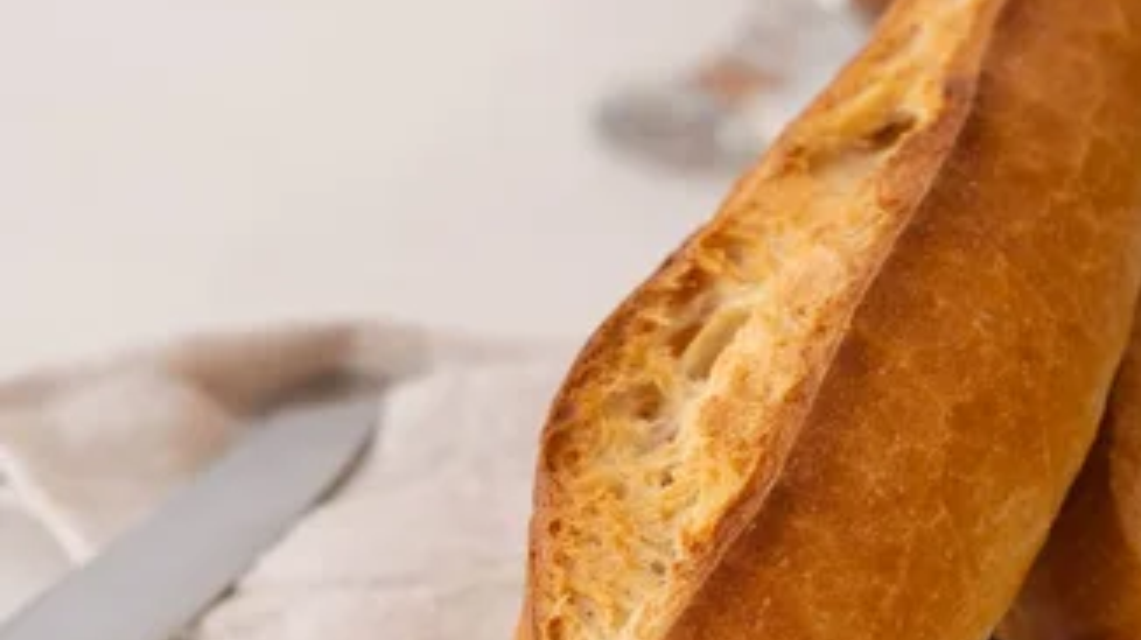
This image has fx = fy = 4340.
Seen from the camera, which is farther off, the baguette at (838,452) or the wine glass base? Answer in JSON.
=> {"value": "wine glass base"}
